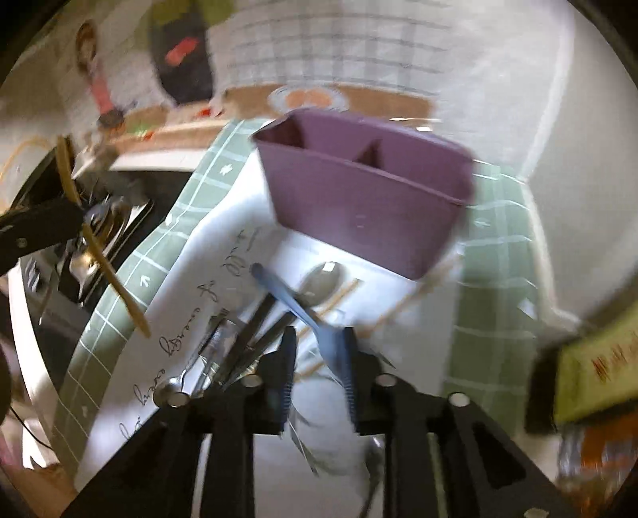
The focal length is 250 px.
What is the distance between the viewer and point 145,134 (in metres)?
0.413

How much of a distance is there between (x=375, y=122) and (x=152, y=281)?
11.42 inches

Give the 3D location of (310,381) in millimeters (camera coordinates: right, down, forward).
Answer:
(-6, 88, 181)

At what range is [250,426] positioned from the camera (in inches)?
2.48

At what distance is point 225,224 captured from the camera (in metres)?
0.273

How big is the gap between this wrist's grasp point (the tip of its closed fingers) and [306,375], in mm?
73

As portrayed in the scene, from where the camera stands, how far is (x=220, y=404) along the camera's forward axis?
6.6cm

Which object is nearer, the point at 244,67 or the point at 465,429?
the point at 465,429

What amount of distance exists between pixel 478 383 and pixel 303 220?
0.224 metres

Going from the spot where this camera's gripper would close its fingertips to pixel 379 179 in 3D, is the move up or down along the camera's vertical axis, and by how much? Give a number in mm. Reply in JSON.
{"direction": "up", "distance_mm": 98}

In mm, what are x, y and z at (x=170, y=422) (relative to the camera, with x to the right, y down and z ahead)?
(-44, 46, 54)

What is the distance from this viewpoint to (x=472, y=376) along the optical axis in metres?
0.166

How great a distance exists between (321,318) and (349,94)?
269mm

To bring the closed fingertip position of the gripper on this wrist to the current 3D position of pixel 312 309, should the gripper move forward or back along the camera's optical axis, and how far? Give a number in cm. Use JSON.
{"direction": "forward", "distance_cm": 8.5}

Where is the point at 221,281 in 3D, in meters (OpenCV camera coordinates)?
(-0.099, 0.011, 0.236)

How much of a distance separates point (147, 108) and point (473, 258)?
651 millimetres

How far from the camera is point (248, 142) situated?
318 mm

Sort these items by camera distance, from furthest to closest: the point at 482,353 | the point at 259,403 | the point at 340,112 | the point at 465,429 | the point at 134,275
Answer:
the point at 134,275
the point at 340,112
the point at 482,353
the point at 259,403
the point at 465,429

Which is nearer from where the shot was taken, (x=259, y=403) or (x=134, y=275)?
(x=259, y=403)

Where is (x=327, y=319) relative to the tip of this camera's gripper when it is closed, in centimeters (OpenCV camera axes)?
(0.8, 0.5, 7.9)

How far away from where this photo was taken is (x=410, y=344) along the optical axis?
7.51 inches

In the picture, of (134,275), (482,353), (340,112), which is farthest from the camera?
(134,275)

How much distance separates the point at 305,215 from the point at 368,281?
86 mm

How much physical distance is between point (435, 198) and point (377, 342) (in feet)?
0.400

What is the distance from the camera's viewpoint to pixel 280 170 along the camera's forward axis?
0.644 ft

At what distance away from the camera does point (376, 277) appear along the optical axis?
0.227 m
